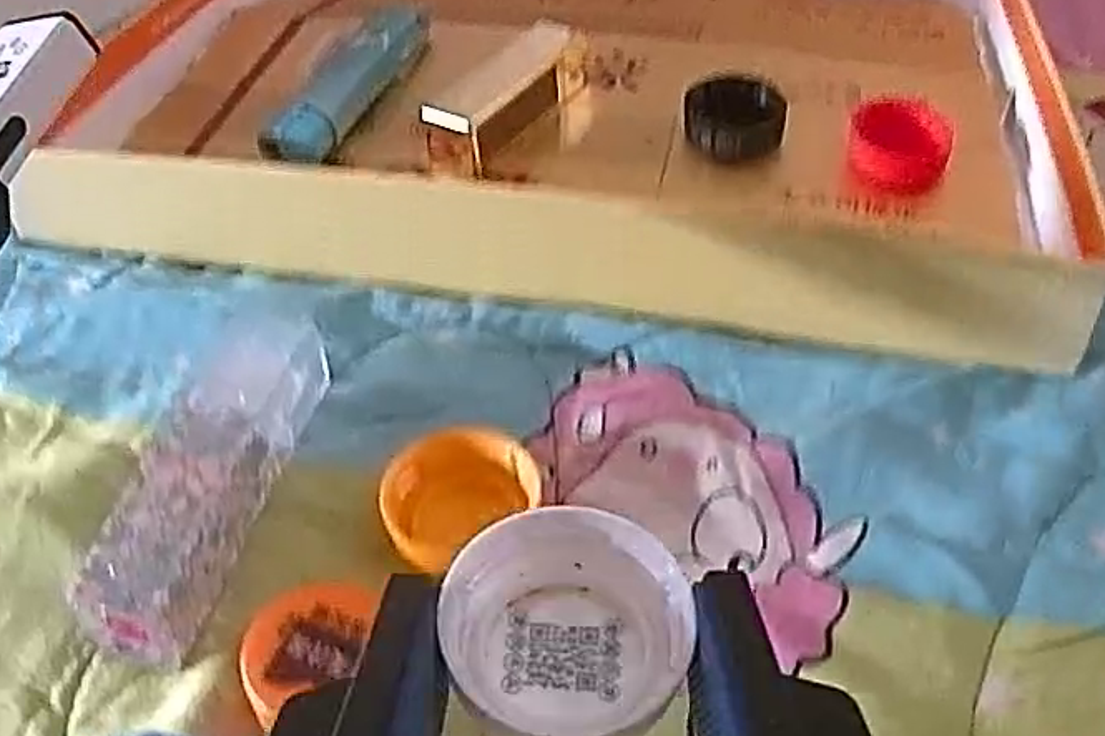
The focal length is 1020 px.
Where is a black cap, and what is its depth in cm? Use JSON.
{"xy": [738, 122], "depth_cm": 28.7}
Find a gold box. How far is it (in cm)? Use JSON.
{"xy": [502, 118], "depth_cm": 29.0}
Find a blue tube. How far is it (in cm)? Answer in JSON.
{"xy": [344, 85], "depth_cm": 31.0}
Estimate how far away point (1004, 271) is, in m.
0.212
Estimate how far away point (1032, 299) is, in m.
0.215
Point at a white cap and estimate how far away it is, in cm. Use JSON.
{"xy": [569, 633], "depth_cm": 12.0}
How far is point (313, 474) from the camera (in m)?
0.210
